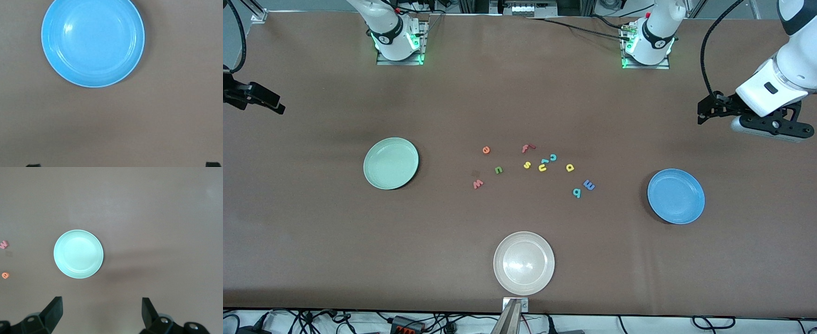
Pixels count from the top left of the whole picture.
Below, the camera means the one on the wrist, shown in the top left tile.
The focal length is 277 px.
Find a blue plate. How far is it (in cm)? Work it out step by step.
Location: (93, 35)
Endpoints: (41, 35), (144, 35)
Apparent span = 144 - 41 = 103 px
Physical span: about 19.8 cm
Distance = focal length * physical span / apparent span = 277 * 19.8 / 103 = 53.2 cm
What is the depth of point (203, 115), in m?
0.575
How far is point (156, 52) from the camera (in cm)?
55.5
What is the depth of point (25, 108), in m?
0.574
